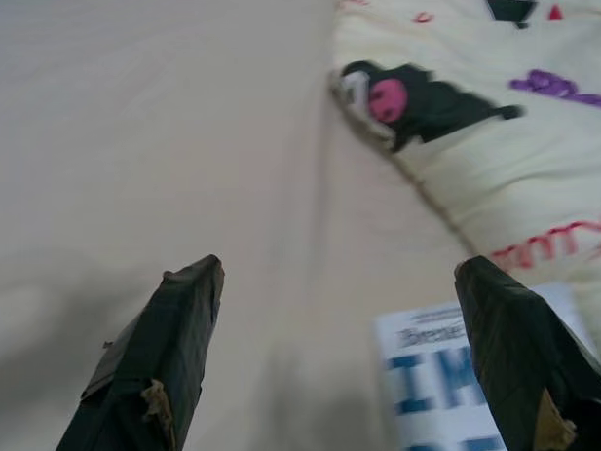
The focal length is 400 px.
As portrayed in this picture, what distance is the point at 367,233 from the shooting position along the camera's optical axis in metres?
0.379

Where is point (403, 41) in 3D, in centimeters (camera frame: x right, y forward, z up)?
(11.9, 45.5, 21.2)

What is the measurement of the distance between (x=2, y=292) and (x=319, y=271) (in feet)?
0.913

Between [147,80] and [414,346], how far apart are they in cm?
46.7

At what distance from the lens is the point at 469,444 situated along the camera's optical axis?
26.0 centimetres

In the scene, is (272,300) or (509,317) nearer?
(509,317)

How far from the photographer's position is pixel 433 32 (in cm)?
46.7

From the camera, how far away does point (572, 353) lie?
0.066 metres

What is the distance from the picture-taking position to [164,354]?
6.8 cm

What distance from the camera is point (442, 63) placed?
0.420m

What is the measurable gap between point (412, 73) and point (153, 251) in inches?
11.34

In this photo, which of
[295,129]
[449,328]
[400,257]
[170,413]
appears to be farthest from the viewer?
[295,129]

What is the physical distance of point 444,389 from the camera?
28.1 centimetres

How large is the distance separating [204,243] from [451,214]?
0.232m

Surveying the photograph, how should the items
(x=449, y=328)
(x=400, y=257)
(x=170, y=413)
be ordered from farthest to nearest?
(x=400, y=257) → (x=449, y=328) → (x=170, y=413)

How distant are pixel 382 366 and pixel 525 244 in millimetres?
143

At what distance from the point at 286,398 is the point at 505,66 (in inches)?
16.12

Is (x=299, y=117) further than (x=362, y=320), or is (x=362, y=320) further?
(x=299, y=117)

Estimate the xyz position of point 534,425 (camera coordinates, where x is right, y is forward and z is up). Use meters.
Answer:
(0.041, 0.069, -0.035)

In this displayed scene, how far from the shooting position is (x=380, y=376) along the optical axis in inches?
11.89

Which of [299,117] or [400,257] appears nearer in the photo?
[400,257]

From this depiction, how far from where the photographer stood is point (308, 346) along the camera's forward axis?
1.048 feet

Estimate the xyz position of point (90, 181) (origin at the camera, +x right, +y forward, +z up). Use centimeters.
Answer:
(-22.4, 42.1, 4.7)
